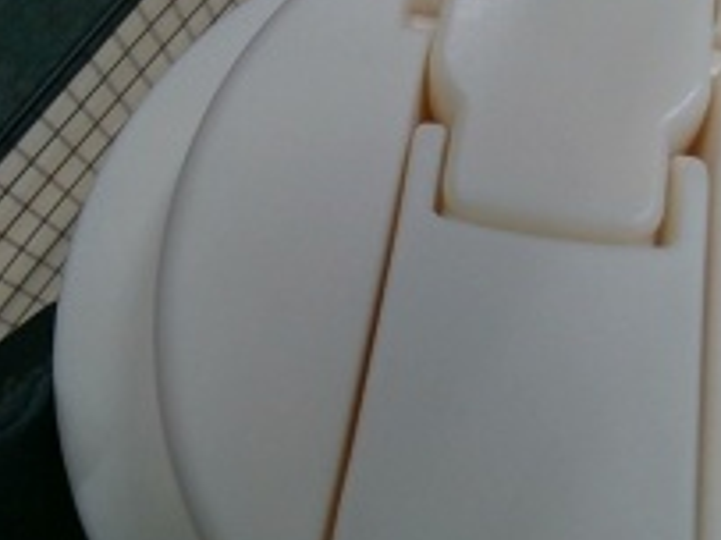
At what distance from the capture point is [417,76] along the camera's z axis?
0.221 feet

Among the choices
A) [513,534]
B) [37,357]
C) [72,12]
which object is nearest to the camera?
[513,534]

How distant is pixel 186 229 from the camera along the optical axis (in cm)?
6.5

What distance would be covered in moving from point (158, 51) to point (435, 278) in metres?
0.43

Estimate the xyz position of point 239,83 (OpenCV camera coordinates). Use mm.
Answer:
(-11, -17, 70)

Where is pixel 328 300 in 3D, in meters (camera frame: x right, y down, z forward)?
(-0.002, 0.002, 0.061)

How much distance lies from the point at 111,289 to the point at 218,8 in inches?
17.07

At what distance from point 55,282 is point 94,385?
0.37 meters

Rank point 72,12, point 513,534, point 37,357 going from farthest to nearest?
point 72,12 → point 37,357 → point 513,534

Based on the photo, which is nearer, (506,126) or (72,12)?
(506,126)

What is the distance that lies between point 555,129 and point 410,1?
20mm

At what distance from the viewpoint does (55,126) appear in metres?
0.44

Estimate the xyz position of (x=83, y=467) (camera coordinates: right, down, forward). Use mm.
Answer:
(-23, 16, 67)

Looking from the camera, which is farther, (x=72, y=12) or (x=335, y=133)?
(x=72, y=12)

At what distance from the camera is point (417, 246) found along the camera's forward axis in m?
0.06

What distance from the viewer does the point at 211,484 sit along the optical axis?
0.06 metres

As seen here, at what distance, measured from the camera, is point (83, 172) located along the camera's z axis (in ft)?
1.44

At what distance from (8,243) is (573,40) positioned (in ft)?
1.31

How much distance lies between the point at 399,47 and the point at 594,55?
0.02 m

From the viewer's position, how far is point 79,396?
0.225 ft

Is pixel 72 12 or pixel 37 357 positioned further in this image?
pixel 72 12

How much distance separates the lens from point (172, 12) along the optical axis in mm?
469

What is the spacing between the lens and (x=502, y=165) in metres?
0.06
